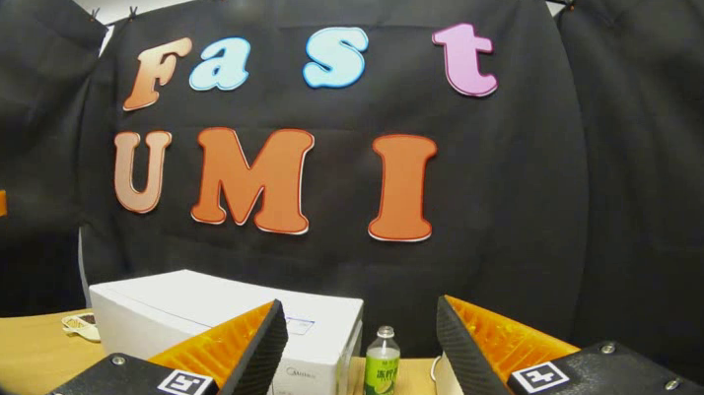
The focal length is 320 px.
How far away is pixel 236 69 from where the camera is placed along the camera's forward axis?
0.848 meters

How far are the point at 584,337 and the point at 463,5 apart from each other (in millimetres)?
1209

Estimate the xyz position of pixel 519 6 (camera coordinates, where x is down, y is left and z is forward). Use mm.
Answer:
(-747, -599, 787)

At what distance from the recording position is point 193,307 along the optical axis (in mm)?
435

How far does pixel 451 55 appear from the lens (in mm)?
777

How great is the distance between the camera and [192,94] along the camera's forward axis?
2.823 ft

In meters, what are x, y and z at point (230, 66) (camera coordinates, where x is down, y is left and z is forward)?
(-0.458, 0.389, 0.851)

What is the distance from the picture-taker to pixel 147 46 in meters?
0.916

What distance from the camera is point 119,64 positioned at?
36.78 inches

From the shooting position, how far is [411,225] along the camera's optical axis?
760mm

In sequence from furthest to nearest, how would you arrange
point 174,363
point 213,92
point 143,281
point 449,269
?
point 213,92
point 449,269
point 143,281
point 174,363

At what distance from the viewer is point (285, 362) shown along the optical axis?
0.315 metres

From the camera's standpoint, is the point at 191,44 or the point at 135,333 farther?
the point at 191,44

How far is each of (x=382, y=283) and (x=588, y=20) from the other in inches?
45.61

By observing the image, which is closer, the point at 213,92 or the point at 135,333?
the point at 135,333

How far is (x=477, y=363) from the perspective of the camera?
0.091m

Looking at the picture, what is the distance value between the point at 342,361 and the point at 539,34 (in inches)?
44.27

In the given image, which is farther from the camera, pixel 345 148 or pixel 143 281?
pixel 345 148

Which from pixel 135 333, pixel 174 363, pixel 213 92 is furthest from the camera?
pixel 213 92

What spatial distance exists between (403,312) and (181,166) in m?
0.781

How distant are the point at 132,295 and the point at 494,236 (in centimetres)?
81.1

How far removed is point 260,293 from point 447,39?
0.897 metres

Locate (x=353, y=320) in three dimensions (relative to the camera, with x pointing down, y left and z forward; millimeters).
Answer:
(224, -2, 465)
